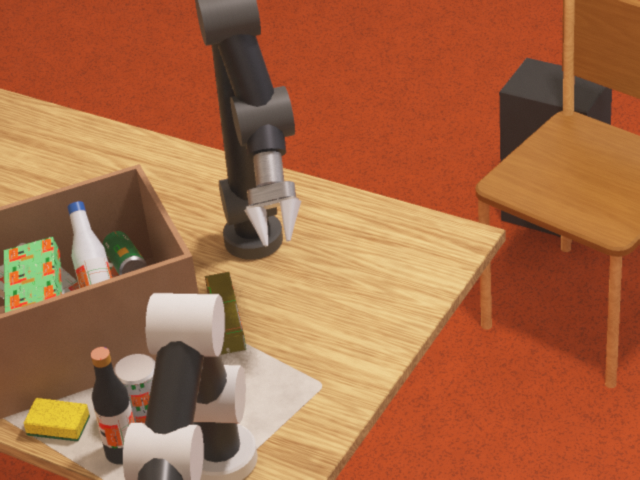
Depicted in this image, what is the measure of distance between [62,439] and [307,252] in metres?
0.63

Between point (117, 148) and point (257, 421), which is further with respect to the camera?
point (117, 148)

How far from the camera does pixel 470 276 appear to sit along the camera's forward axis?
3.11 m

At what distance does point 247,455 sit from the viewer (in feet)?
9.05

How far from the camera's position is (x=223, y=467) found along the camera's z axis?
274.1 cm

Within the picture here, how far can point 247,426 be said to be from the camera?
2.86 m

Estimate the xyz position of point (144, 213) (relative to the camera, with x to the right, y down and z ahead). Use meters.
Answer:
(-0.333, -0.050, 3.154)

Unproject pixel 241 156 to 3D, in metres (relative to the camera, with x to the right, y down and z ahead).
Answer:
(-0.143, -0.153, 3.039)

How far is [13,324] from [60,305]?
8.5cm

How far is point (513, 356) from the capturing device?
428.5 cm

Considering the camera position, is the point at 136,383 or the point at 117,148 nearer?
the point at 136,383

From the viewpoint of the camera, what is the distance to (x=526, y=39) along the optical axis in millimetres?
5411

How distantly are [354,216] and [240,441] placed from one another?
65.7cm

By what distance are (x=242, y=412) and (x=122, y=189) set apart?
1.945 feet

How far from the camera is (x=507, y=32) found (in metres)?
5.45

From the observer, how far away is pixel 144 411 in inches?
112.24

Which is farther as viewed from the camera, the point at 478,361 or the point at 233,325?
the point at 478,361
